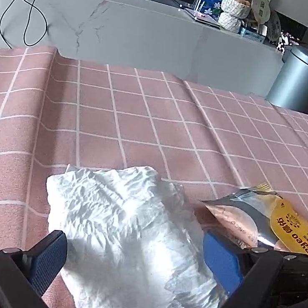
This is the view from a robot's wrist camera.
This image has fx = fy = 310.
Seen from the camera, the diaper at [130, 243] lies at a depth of 16 centimeters.
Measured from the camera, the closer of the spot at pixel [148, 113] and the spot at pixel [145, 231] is the spot at pixel [145, 231].
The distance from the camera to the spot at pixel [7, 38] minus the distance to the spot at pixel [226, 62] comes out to -30 centimeters.
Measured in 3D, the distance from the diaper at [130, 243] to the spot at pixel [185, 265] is 3 centimeters.
